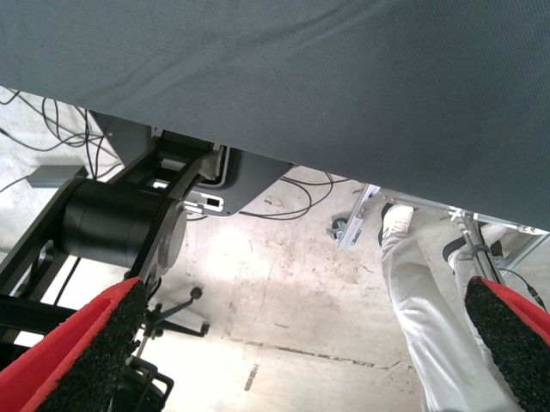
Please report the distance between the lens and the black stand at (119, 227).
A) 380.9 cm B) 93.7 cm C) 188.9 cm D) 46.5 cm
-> D) 46.5 cm
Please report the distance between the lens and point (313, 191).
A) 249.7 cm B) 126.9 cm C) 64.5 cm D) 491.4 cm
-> B) 126.9 cm
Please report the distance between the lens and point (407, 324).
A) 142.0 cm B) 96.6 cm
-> B) 96.6 cm
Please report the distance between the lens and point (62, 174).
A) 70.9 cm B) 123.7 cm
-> B) 123.7 cm
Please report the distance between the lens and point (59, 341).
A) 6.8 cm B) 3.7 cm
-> A) 6.8 cm
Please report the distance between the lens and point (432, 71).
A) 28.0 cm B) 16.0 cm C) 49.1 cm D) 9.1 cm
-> B) 16.0 cm
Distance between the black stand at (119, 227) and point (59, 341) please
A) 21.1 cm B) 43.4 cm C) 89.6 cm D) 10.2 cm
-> B) 43.4 cm
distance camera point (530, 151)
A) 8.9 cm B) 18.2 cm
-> B) 18.2 cm
